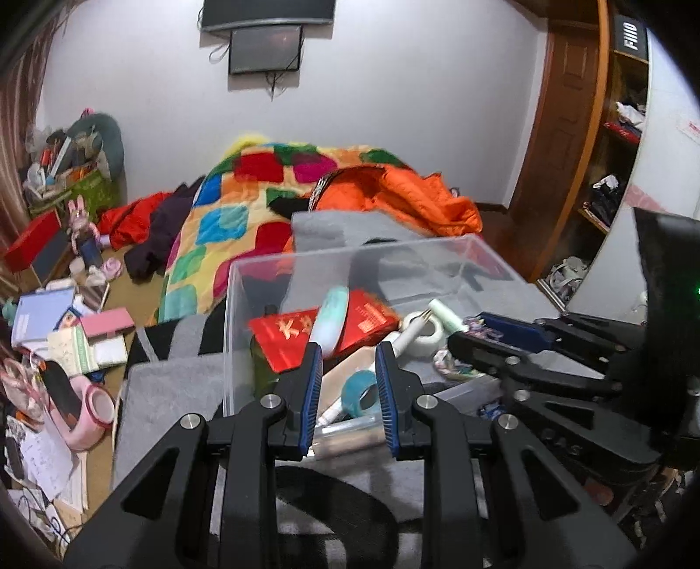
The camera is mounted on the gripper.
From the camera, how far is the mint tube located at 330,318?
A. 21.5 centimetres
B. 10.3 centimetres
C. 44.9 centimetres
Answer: A. 21.5 centimetres
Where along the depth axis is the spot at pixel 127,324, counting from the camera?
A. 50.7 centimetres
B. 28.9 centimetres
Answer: A. 50.7 centimetres
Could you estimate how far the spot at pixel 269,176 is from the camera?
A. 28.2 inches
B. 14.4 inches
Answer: A. 28.2 inches
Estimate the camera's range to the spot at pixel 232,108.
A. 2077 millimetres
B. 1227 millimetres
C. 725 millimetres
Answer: B. 1227 millimetres
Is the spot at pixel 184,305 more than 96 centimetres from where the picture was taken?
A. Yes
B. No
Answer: B. No
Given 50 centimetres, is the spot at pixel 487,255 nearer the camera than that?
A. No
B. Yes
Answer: B. Yes
